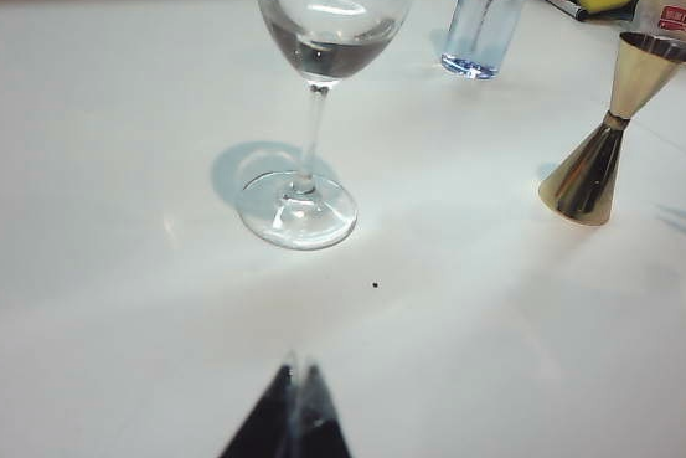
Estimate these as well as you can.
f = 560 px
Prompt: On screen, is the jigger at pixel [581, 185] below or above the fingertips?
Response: above

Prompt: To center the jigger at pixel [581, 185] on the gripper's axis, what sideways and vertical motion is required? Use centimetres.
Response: 16.3 cm right / 12.3 cm down

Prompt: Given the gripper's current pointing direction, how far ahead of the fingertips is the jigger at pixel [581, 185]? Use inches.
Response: 10.6 in

